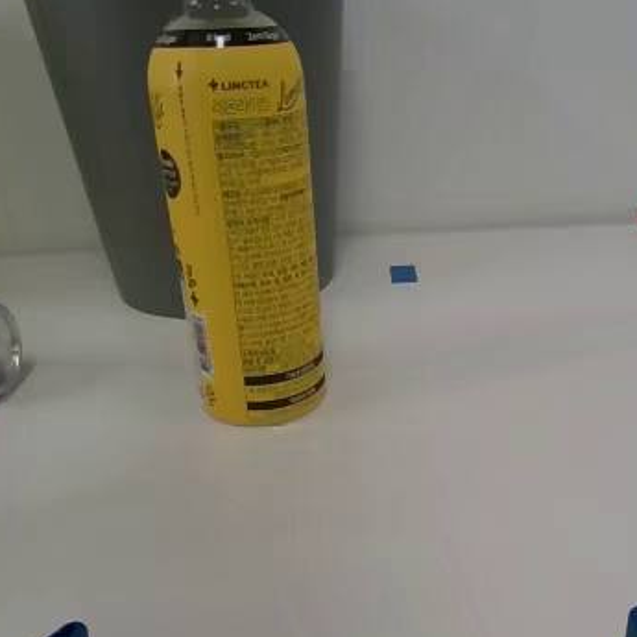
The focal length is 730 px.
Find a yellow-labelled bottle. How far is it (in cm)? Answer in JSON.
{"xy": [228, 102], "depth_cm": 27.1}
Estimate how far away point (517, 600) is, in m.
0.246
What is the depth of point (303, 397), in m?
0.348
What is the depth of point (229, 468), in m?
0.322
